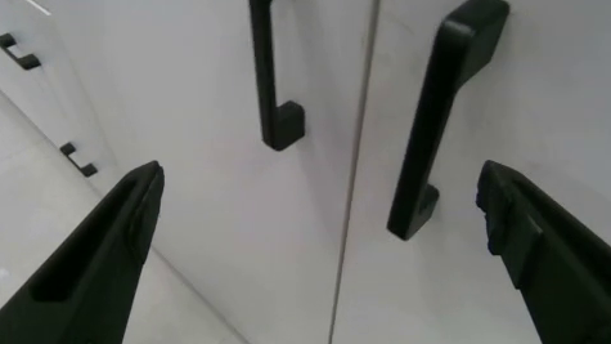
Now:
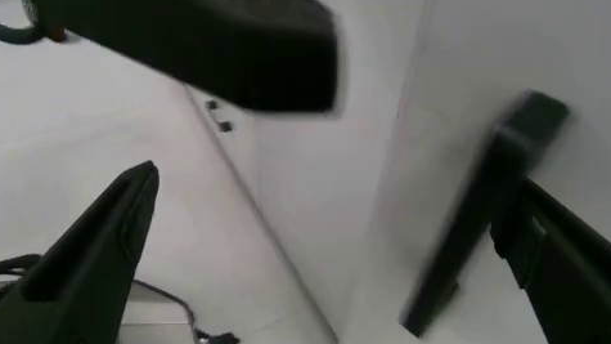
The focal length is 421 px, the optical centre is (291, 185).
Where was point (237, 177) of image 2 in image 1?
hidden
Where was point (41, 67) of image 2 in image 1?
out of view
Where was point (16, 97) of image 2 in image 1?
out of view
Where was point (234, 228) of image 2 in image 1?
hidden
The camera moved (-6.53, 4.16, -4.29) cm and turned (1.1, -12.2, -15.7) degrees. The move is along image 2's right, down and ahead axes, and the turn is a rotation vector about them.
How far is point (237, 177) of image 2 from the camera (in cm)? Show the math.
Match in image 1: hidden, so can't triangulate
Depth by eye: about 102.4 cm
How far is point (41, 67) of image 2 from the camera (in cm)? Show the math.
Match in image 1: out of view, so can't triangulate
Depth by eye: about 144.0 cm
